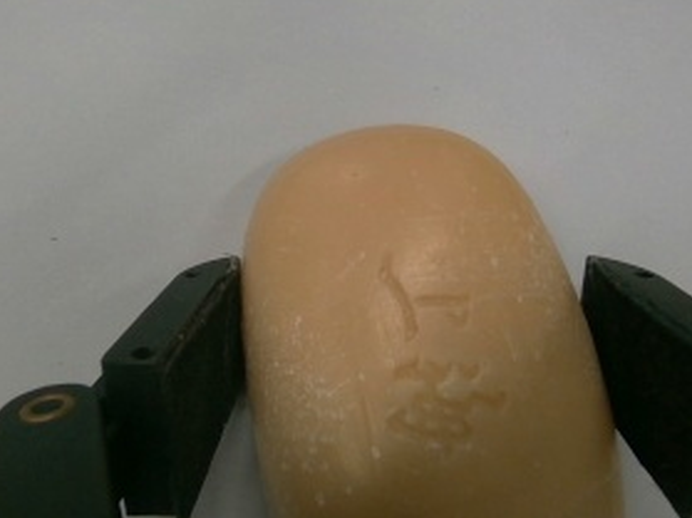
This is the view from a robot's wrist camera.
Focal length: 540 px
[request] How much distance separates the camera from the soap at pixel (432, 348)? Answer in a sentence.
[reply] The soap at pixel (432, 348) is at a depth of 6.8 cm.
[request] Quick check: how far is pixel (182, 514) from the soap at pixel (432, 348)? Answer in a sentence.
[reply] Measured in 3D, the distance from pixel (182, 514) to the soap at pixel (432, 348) is 3.8 cm.
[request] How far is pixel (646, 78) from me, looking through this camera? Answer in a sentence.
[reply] The z-distance from the camera to pixel (646, 78) is 12.9 cm.
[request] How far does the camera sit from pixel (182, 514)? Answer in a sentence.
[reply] Measured from the camera, pixel (182, 514) is 6.8 cm away.
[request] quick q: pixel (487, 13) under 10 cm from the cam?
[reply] no
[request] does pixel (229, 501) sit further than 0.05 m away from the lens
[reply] yes
